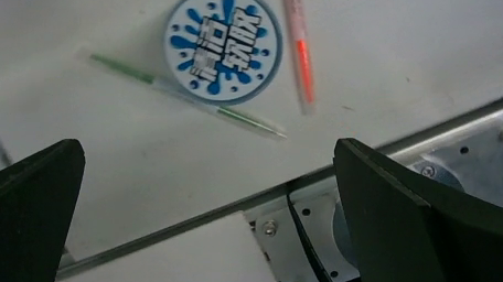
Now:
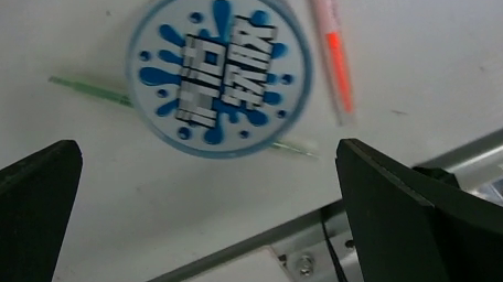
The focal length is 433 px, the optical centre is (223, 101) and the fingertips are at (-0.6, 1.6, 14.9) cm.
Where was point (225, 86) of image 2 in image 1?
[225, 54]
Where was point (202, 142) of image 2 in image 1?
[205, 92]
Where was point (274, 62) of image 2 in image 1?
[257, 40]
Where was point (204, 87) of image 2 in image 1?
[211, 53]
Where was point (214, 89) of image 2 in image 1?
[217, 55]
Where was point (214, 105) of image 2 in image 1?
[216, 66]
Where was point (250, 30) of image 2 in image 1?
[245, 17]
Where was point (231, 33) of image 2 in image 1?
[232, 18]
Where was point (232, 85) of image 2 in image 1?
[229, 53]
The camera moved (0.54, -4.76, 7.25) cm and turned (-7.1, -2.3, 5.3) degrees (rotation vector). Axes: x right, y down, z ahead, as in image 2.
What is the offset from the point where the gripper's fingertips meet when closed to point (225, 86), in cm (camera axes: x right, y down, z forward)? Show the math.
Match in image 1: (225, 54)
Lens distortion: small
Without the rotation = (225, 54) rotated by (7.1, 2.3, -5.3) degrees = (236, -2)
Shift in y = -2 − 86 = -88 px
Pixels from centre = -2 − 101 = -103 px
Depth = (focal length × move down − pixels from centre × move ahead) / shift = (433 × (-4.76) − (-103) × 7.25) / (-88) = (-2061.08 − (-746.75)) / (-88) = -1314.33 / (-88) = 14.9 cm
Right of the camera = (x − centre x) × depth / focal length = (225 − 223) × 14.9 / 433 = 0.1 cm
Down from the camera = (y − centre y) × depth / focal length = (86 − 101) × 14.9 / 433 = -0.5 cm
Offset = (right, down, depth) − fingertips = (0.1, -0.5, 14.9) − (-0.6, 1.6, 14.9) = (0.7, -2.1, 0.0) cm
If I closed now, would that point be between the fingertips? no
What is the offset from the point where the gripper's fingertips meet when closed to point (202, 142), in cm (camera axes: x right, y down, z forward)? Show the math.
Match in image 1: (205, 92)
Lens distortion: small
Without the rotation = (205, 92) rotated by (7.1, 2.3, -5.3) degrees = (219, 39)
Shift in y = 39 − 142 = -103 px
Pixels from centre = 39 − 101 = -62 px
Depth = (focal length × move down − pixels from centre × move ahead) / shift = (433 × (-4.76) − (-62) × 7.25) / (-103) = (-2061.08 − (-449.5)) / (-103) = -1611.58 / (-103) = 15.6 cm
Right of the camera = (x − centre x) × depth / focal length = (202 − 223) × 15.6 / 433 = -0.8 cm
Down from the camera = (y − centre y) × depth / focal length = (142 − 101) × 15.6 / 433 = 1.5 cm
Offset = (right, down, depth) − fingertips = (-0.8, 1.5, 15.6) − (-0.6, 1.6, 14.9) = (-0.2, -0.1, 0.7) cm
If I closed now, would that point be between the fingertips? maybe
